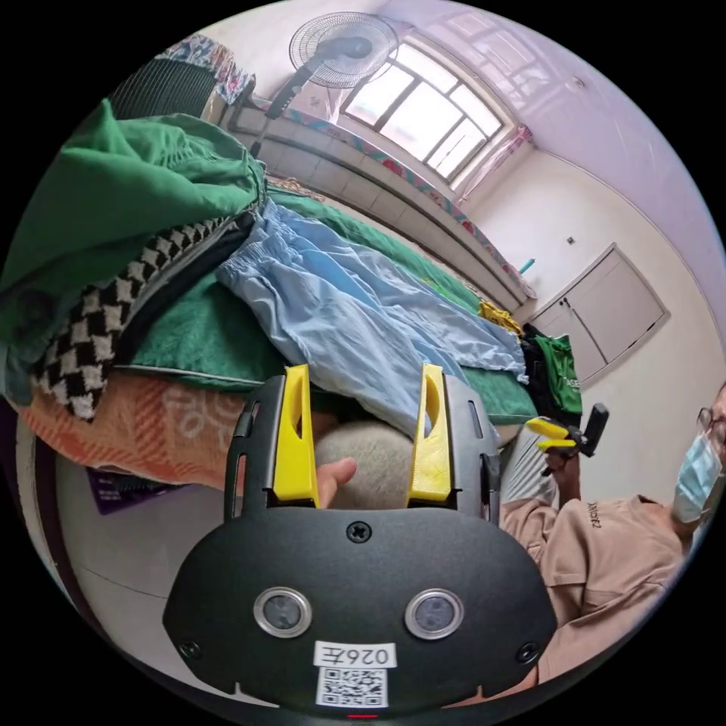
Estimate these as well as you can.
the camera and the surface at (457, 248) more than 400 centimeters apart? No
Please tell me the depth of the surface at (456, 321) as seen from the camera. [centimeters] 81.1 centimeters
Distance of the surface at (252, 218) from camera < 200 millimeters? No
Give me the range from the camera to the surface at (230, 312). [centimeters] 29.1 centimeters
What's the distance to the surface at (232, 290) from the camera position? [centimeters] 29.3 centimeters
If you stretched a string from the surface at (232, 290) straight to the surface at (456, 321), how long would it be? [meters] 0.786 meters
